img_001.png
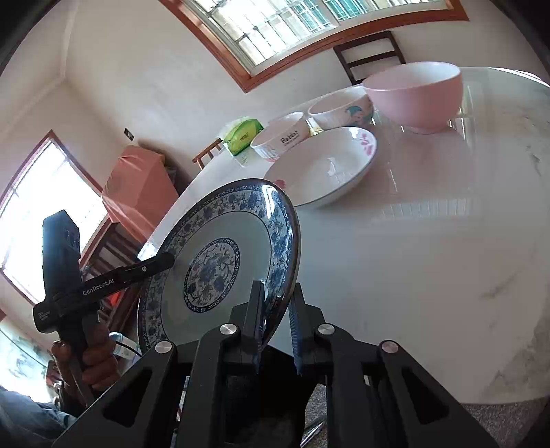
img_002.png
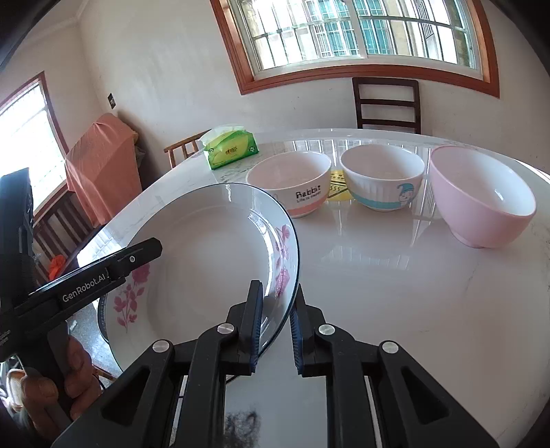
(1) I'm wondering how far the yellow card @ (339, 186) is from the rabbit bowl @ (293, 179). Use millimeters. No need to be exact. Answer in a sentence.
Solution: The distance from the rabbit bowl @ (293, 179) to the yellow card @ (339, 186) is 75 mm.
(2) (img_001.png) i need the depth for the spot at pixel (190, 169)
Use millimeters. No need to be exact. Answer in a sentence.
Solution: Measured from the camera, the spot at pixel (190, 169) is 2233 mm away.
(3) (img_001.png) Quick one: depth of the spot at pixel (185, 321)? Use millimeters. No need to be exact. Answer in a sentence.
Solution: The distance from the camera to the spot at pixel (185, 321) is 172 mm.
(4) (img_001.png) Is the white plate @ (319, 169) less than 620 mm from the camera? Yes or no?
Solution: Yes.
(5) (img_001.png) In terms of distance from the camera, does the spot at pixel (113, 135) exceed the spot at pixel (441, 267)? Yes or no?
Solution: Yes.
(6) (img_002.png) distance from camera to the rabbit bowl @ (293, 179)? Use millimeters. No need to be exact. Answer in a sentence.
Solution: The camera is separated from the rabbit bowl @ (293, 179) by 315 mm.
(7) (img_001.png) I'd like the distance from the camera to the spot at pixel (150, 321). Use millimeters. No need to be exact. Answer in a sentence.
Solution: The depth of the spot at pixel (150, 321) is 181 mm.
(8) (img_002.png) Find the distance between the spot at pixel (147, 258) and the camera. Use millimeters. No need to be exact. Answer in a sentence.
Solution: The distance from the camera to the spot at pixel (147, 258) is 157 mm.
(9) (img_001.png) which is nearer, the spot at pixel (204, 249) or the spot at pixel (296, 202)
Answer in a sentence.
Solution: Of the spot at pixel (204, 249) and the spot at pixel (296, 202), the camera is closer to the spot at pixel (204, 249).
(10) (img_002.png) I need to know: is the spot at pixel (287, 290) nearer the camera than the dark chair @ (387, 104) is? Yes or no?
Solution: Yes.
